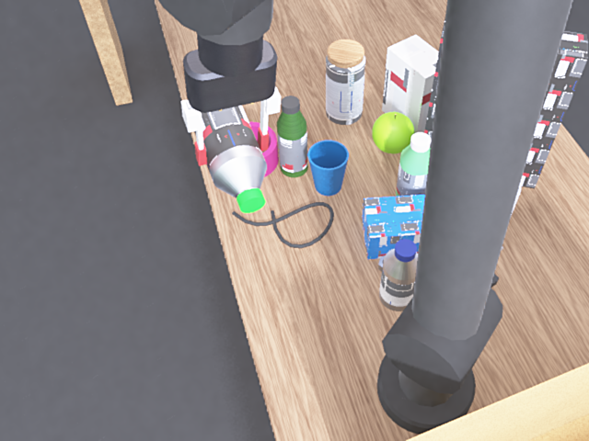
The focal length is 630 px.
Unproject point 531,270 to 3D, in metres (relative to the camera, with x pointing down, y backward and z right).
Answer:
(0.079, -0.970, 0.374)

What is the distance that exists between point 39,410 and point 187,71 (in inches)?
47.97

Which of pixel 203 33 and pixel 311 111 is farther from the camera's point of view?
pixel 311 111

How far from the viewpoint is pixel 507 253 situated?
992 mm

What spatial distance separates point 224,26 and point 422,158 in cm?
54.8

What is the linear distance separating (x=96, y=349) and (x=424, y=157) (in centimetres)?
105.2

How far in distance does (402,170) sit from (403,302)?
22.2 centimetres

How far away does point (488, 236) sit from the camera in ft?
1.72

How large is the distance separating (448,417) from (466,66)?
542 mm

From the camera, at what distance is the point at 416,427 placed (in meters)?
0.80

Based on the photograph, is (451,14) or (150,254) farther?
(150,254)

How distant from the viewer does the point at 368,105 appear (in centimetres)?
121.4

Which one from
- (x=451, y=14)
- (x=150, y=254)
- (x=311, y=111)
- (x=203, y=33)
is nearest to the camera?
(x=451, y=14)

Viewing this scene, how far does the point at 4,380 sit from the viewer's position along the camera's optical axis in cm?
158.6

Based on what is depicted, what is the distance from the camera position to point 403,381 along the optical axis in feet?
2.65

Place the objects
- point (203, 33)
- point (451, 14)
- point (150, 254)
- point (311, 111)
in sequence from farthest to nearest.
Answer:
point (150, 254), point (311, 111), point (203, 33), point (451, 14)

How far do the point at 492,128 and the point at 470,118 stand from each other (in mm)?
17

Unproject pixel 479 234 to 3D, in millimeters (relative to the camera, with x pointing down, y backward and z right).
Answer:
(12, -520, 156)

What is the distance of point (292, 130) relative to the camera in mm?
1018

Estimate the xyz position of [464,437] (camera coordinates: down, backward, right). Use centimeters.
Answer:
(23.1, -65.7, 18.0)

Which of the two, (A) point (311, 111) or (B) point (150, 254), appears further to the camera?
(B) point (150, 254)

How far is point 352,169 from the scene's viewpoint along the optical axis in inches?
43.86

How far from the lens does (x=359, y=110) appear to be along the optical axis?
1.16m
